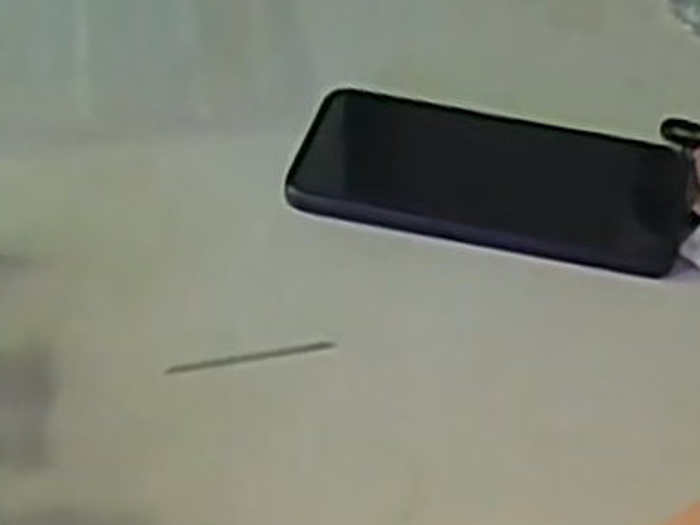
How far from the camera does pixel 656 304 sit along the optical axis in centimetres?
52.7

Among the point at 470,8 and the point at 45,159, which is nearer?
the point at 45,159

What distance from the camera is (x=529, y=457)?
48.6 centimetres

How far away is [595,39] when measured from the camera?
2.270 ft

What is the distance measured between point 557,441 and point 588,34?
0.278m

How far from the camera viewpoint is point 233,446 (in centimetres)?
47.4

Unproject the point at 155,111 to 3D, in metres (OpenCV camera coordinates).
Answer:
(-0.085, -0.067, 0.607)

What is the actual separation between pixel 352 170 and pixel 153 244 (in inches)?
5.09

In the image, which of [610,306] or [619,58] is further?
[619,58]

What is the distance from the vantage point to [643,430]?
19.58 inches

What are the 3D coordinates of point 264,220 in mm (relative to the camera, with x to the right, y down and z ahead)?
(-35, -18, 559)

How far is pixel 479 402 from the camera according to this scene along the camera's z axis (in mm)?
495

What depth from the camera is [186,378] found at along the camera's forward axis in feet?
1.626

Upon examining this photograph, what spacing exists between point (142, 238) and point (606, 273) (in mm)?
185

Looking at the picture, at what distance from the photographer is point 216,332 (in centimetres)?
50.6

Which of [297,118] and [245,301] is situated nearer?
[245,301]

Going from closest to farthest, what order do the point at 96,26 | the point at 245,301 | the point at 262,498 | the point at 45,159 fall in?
the point at 262,498
the point at 245,301
the point at 45,159
the point at 96,26

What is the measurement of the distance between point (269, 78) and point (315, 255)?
0.132 meters

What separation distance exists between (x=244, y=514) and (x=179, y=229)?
133mm

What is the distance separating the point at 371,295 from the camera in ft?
1.749

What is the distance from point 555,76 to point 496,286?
22.2 cm

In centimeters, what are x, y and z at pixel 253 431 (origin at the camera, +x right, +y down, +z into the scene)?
(-3.4, 6.0, 48.0)

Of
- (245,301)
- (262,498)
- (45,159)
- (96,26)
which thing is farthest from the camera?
(96,26)
